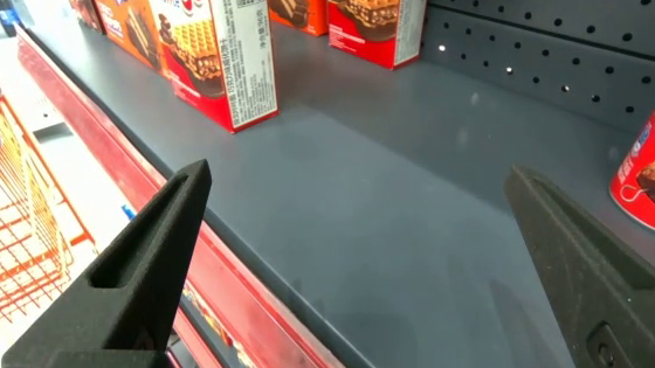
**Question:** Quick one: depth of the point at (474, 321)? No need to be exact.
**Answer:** ~7 in

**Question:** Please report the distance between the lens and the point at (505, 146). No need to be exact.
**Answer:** ~10 in

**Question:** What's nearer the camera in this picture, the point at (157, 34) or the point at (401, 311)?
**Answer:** the point at (401, 311)

